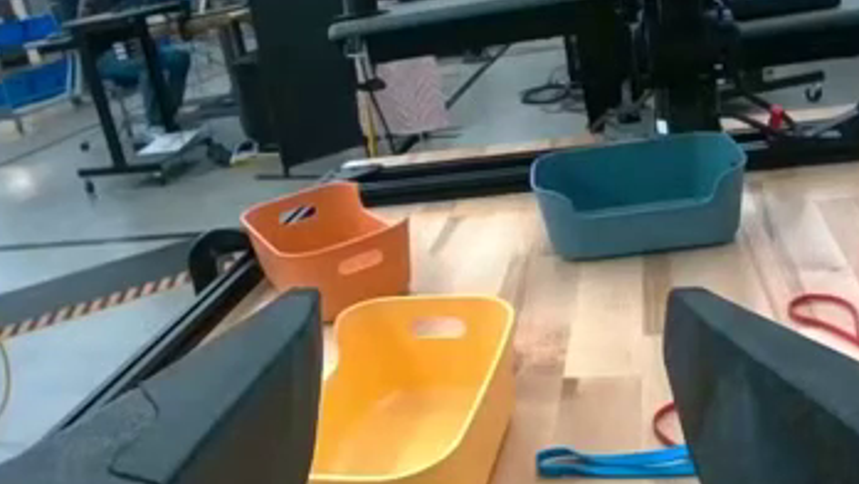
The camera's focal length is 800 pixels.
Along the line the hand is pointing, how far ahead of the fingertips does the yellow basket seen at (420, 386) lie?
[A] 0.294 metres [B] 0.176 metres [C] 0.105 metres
A

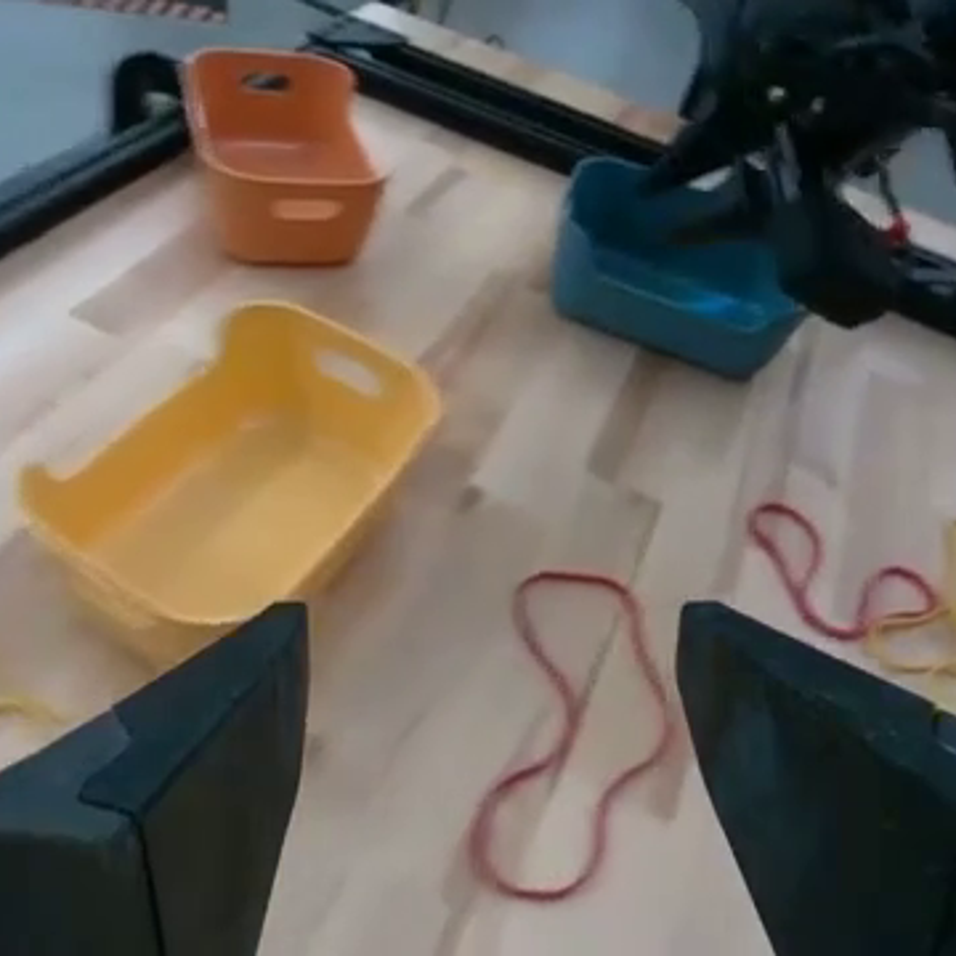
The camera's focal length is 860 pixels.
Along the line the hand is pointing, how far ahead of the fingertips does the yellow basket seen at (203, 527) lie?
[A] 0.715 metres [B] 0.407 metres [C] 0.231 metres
C

